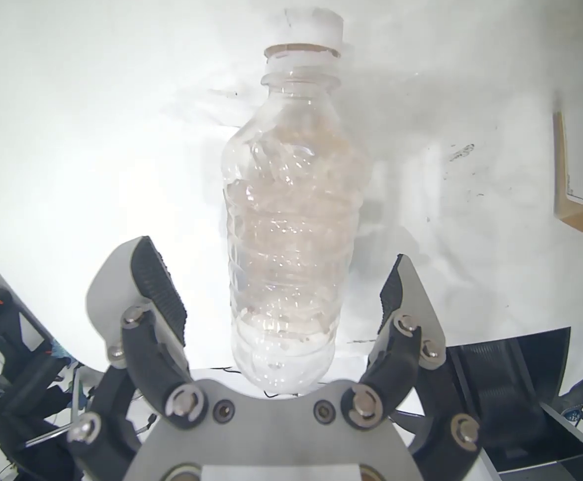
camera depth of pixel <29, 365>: 108.2 cm
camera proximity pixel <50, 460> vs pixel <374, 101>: pixel <374, 101>
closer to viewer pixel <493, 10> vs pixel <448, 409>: pixel <448, 409>
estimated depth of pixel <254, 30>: 11.2 cm
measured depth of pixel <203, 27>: 11.3 cm
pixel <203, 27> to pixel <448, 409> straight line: 19.0 cm
